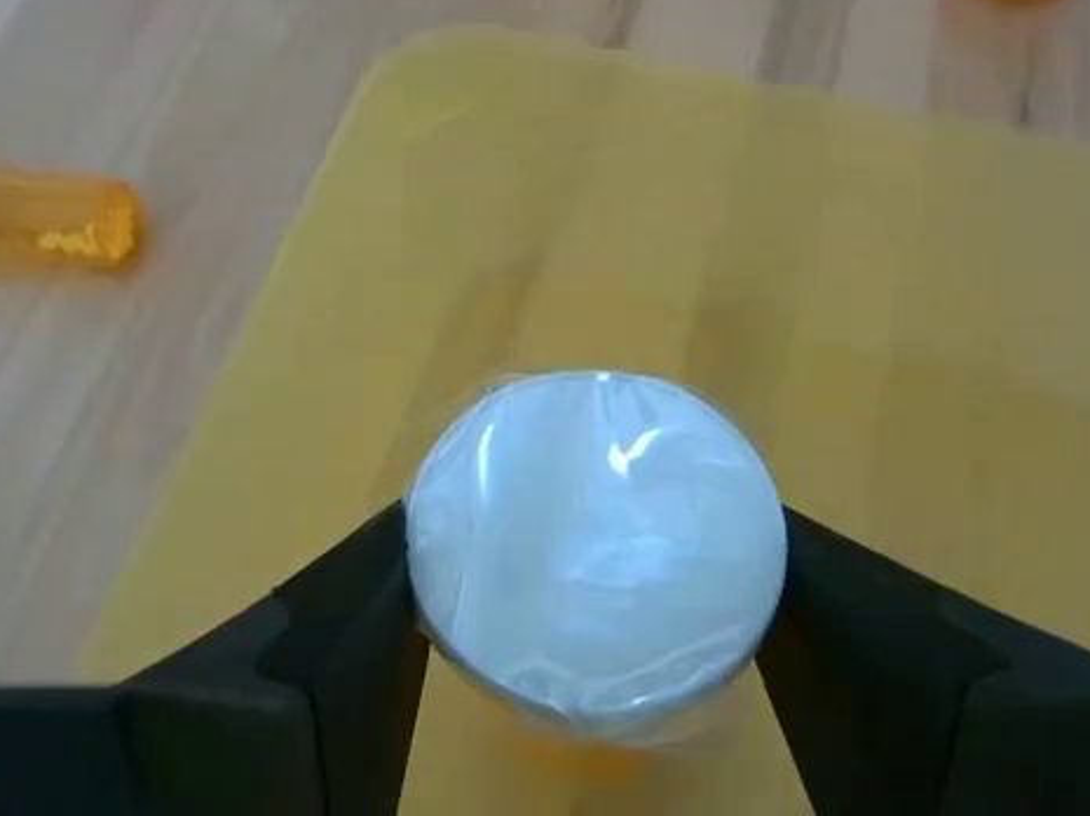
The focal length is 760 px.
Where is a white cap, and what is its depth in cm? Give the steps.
Pixel: (598, 547)
Edges: (432, 452), (760, 634)
Size in pixels = √((760 − 432)² + (634 − 452)²) = 375 px
Actual size ≈ 4.3 cm
Depth = focal length × actual size ÷ size in pixels = 760 × 4.3 ÷ 375 = 8.7 cm
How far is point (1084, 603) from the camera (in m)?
0.161
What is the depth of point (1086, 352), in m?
0.182
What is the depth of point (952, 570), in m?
0.165
